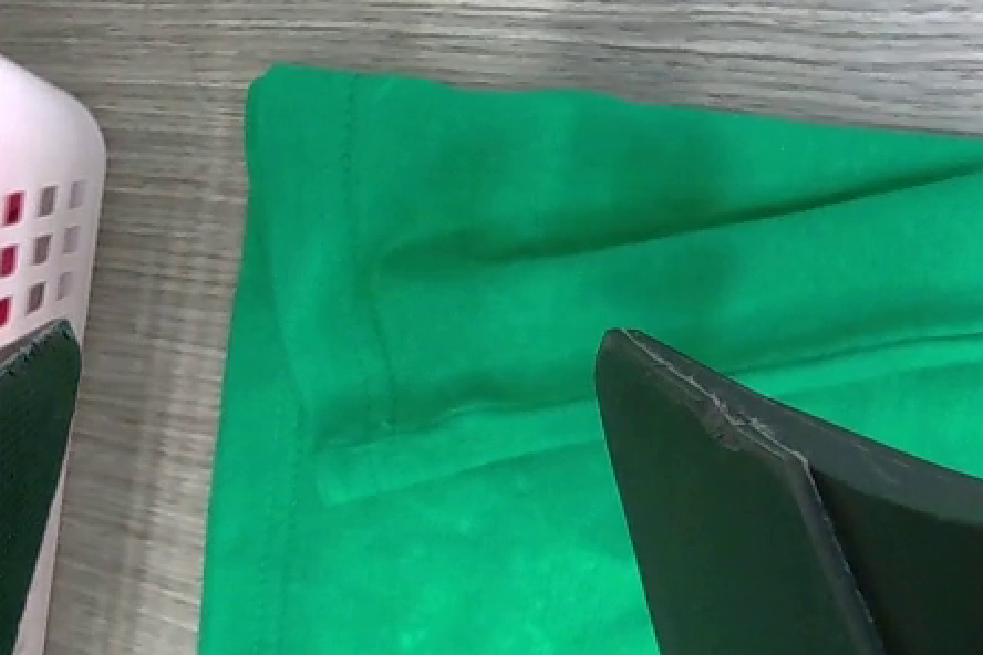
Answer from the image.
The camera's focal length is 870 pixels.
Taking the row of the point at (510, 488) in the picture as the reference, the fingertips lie above it.
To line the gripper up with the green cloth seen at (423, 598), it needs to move 1.6 cm right.
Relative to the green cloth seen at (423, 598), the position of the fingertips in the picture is higher.
